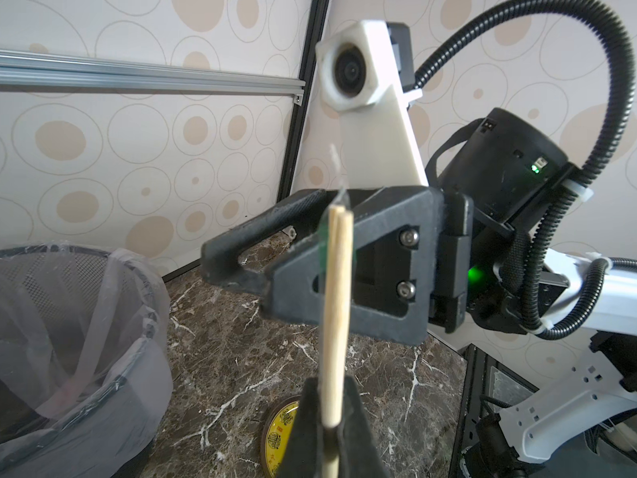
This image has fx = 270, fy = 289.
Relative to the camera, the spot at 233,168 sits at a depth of 0.73 metres.
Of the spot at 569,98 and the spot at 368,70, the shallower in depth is the spot at 368,70.
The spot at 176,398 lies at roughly 0.48 metres from the camera.
